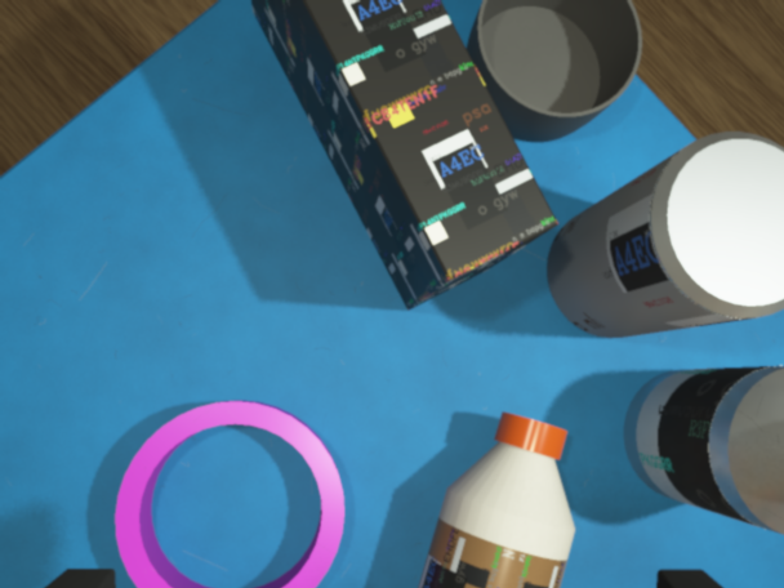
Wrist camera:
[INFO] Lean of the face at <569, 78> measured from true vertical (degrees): 90
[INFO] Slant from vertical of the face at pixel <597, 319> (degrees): 0
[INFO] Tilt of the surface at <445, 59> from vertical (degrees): 90
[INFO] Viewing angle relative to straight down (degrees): 9
